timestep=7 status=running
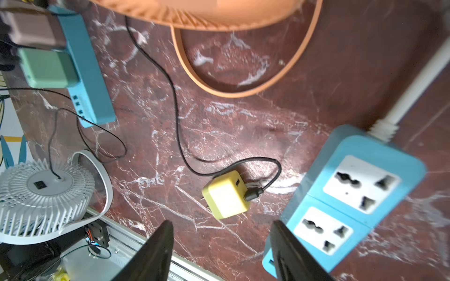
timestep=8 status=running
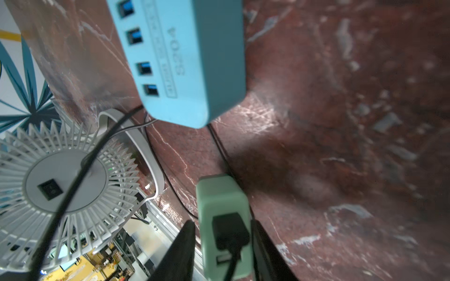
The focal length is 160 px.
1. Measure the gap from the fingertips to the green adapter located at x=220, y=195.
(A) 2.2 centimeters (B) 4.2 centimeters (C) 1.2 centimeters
(A)
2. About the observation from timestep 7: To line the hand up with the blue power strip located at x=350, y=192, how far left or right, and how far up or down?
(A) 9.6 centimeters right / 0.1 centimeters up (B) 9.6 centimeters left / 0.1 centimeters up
(A)
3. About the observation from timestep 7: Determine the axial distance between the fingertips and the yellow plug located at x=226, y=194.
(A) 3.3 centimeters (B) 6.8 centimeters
(B)
